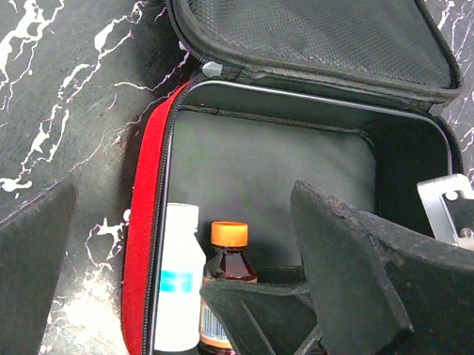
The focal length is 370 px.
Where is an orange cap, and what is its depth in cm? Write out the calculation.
Pixel: (227, 233)
Endpoints: (212, 234), (247, 234)
Size in pixels = 247 − 212 = 35 px
Actual size ≈ 2.8 cm
Depth = focal length × actual size / size in pixels = 370 × 2.8 / 35 = 29.6 cm
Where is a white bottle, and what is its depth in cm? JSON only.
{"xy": [183, 256], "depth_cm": 26.3}
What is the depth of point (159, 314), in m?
0.253
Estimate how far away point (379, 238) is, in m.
0.086
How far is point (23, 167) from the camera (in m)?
0.280
